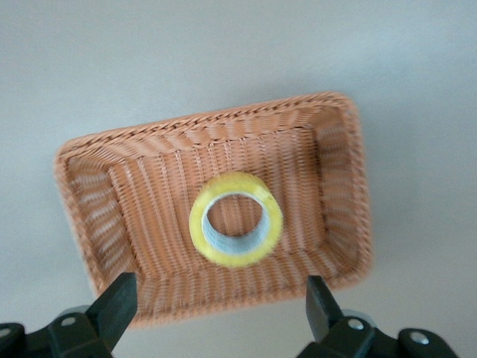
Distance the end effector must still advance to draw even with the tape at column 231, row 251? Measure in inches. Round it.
About 8 in.

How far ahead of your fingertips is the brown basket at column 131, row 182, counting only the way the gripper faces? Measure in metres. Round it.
About 0.22 m.

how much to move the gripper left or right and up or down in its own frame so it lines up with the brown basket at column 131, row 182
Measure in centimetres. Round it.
Left 13 cm and up 4 cm.

